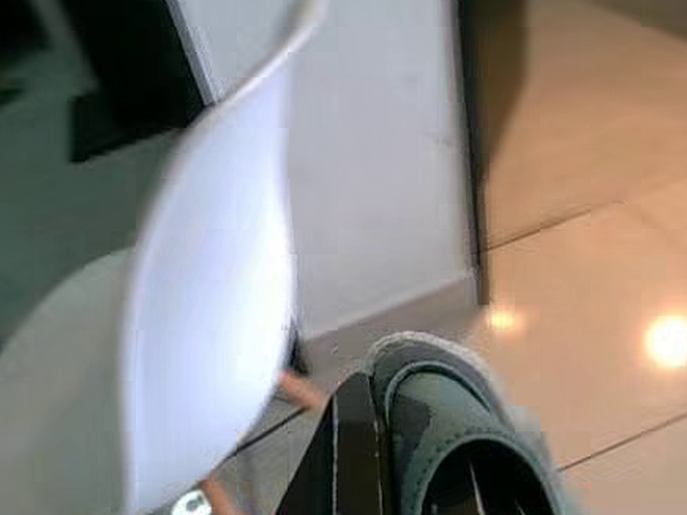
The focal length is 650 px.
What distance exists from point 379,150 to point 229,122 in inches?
21.25

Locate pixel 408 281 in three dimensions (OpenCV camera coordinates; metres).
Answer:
(0.107, 0.042, 1.072)

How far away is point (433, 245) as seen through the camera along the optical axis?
1.050m

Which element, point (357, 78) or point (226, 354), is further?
point (357, 78)

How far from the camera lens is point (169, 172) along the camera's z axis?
0.371m

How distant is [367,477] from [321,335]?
992 millimetres

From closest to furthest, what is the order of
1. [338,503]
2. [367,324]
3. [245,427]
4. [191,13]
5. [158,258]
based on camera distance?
[338,503], [158,258], [245,427], [191,13], [367,324]

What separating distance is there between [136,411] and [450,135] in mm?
655

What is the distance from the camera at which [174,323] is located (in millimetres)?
433

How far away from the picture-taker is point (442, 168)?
0.973m

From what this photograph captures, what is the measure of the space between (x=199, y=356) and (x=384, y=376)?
0.401m

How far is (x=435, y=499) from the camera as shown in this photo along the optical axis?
0.222 feet

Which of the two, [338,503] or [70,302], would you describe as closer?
[338,503]

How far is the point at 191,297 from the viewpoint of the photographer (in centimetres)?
43.9

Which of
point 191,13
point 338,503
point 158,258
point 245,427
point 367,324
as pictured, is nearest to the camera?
point 338,503

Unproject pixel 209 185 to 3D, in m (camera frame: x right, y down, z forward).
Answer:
(-0.083, -0.044, 0.402)

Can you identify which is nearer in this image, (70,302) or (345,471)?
(345,471)

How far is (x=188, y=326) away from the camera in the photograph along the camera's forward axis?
0.449m

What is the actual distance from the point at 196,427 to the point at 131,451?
0.063m

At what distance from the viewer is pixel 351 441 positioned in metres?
0.074

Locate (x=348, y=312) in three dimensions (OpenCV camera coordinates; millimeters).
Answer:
(7, 90, 1058)

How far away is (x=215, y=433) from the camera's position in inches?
20.72
